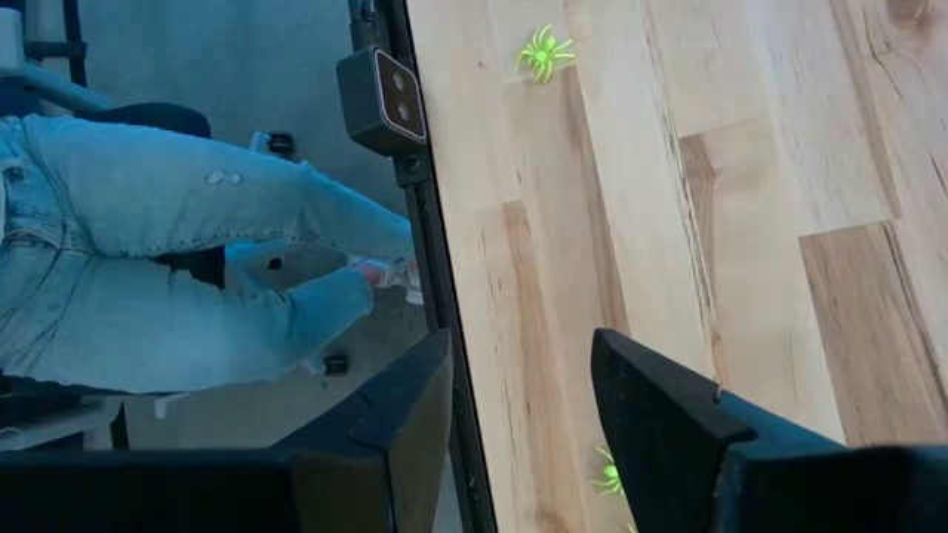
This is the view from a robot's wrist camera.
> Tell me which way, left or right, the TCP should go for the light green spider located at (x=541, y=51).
Right.
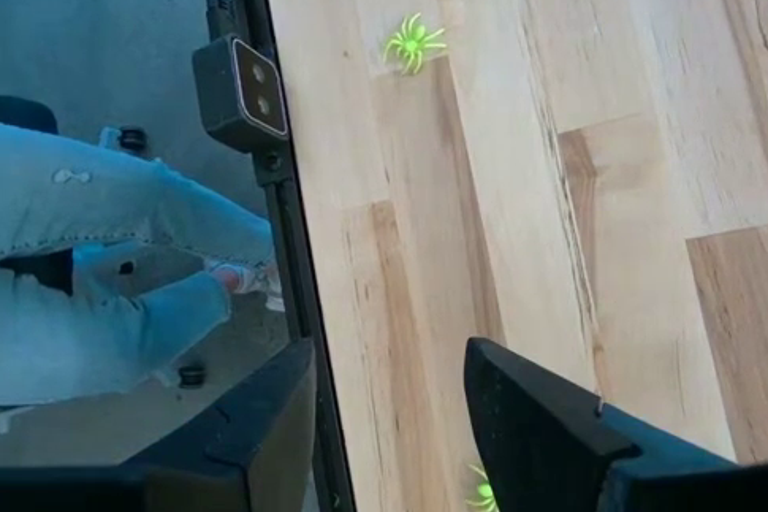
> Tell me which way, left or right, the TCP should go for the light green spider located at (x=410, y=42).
Right.
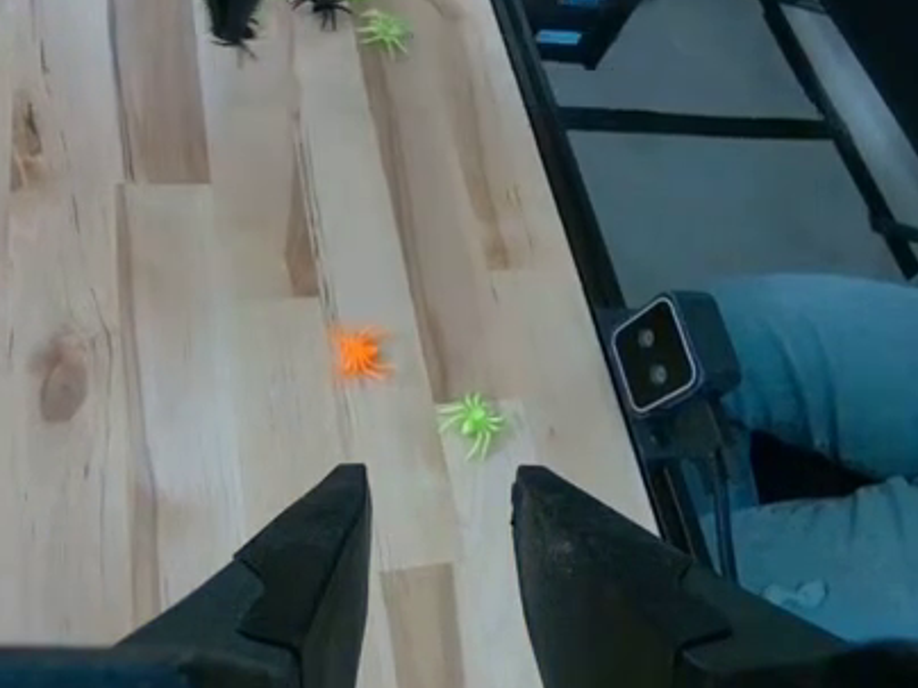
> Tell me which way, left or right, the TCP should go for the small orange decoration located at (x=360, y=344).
Left.
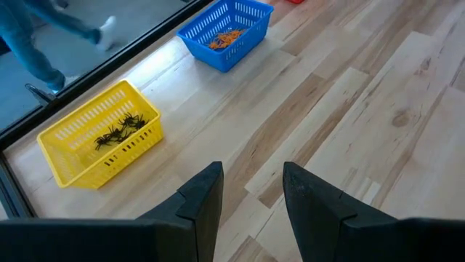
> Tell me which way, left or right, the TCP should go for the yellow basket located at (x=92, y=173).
Left.
